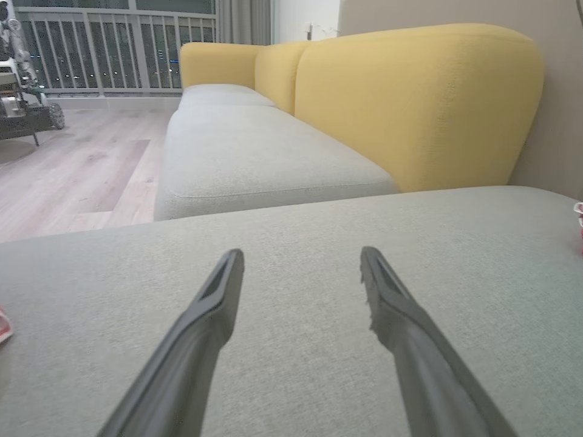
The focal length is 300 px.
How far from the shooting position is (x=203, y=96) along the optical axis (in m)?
1.77

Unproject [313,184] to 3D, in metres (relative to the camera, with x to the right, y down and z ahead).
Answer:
(0.046, -0.073, 0.649)

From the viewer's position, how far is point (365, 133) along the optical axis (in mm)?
894

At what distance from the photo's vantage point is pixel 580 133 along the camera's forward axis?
60.6cm

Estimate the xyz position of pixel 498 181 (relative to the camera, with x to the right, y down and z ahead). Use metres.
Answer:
(0.528, -0.095, 0.743)

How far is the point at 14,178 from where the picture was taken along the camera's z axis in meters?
1.48

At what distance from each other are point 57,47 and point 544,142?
4147 millimetres

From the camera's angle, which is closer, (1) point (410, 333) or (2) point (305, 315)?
(1) point (410, 333)

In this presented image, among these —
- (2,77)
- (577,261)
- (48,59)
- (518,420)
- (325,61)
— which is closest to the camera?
(518,420)

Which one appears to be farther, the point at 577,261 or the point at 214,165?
the point at 214,165

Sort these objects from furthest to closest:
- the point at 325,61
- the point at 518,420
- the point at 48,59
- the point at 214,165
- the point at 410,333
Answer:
1. the point at 48,59
2. the point at 325,61
3. the point at 214,165
4. the point at 518,420
5. the point at 410,333

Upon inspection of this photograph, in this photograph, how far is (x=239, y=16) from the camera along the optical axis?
3.12 metres

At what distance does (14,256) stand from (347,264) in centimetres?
37.0

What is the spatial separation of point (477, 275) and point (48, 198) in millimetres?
1611

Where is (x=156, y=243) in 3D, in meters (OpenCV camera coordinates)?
(-0.161, 0.030, 0.358)

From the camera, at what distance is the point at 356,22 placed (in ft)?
4.94

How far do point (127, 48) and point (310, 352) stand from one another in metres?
3.96

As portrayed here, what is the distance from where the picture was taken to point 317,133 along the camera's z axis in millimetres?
1033

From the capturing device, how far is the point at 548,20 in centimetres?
64.2

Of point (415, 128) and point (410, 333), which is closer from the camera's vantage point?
point (410, 333)

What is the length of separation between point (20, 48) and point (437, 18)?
9.166 feet

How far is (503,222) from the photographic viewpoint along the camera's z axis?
0.42 meters

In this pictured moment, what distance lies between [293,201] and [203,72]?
238.0cm
